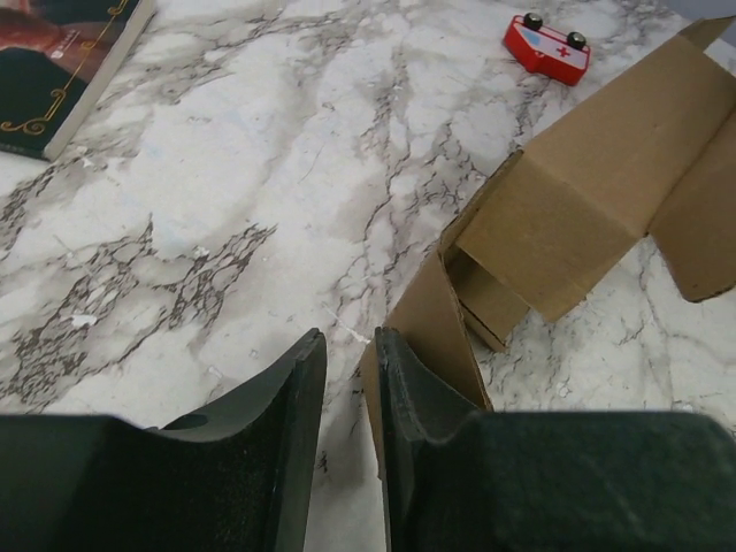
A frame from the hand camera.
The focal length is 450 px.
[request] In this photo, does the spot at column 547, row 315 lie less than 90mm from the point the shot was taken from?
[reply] No.
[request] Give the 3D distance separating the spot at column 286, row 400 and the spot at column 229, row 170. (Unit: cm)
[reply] Approx. 18.0cm.
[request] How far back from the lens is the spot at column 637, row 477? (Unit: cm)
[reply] Approx. 3.1cm.
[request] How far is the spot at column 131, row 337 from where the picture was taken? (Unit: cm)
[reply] Approx. 18.2cm.
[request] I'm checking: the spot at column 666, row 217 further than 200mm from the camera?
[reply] No.
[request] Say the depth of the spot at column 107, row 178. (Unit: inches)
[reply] Approx. 8.5in.
